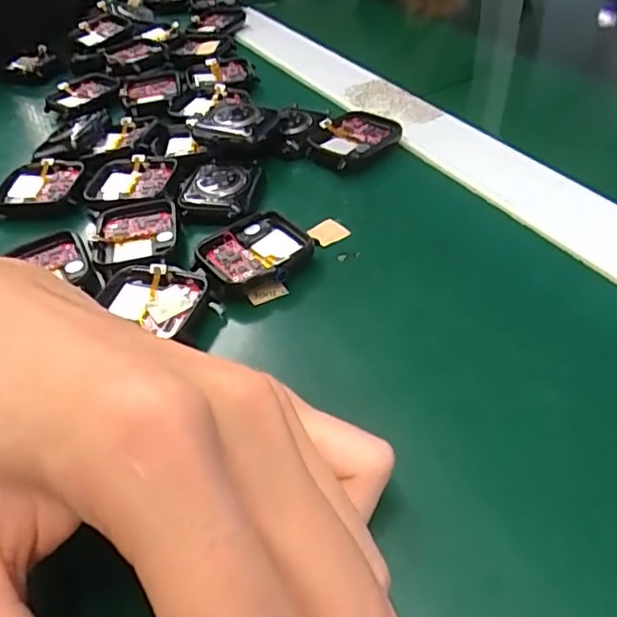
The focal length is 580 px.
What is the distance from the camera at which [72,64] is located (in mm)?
422

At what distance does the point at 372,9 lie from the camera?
1.445m

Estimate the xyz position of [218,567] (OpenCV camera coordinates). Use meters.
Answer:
(-0.015, 0.042, 0.094)

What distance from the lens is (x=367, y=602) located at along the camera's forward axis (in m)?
0.110

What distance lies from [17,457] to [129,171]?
212mm

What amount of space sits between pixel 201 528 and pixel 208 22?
44.3 cm

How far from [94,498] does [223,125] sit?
0.234 m

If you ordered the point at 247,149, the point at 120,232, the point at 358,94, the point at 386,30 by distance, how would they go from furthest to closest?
the point at 386,30, the point at 358,94, the point at 247,149, the point at 120,232

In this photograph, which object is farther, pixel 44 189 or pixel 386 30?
pixel 386 30

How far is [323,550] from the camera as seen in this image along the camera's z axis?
0.111m

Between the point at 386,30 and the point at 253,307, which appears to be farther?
the point at 386,30

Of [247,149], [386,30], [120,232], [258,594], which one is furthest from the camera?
[386,30]

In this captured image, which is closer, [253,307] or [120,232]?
[253,307]

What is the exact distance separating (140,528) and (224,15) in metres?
0.442

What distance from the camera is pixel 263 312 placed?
0.230m

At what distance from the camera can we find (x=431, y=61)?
64.88 inches

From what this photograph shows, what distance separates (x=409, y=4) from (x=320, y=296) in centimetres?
144.5

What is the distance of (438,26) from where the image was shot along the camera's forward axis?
5.007ft

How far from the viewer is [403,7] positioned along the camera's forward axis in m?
1.449

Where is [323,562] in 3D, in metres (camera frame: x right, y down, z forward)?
(0.003, 0.048, 0.110)

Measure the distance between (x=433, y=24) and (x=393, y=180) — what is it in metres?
1.438

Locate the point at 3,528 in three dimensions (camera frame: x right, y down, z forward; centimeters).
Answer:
(-6.0, 4.3, 11.4)

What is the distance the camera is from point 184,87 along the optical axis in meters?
0.374
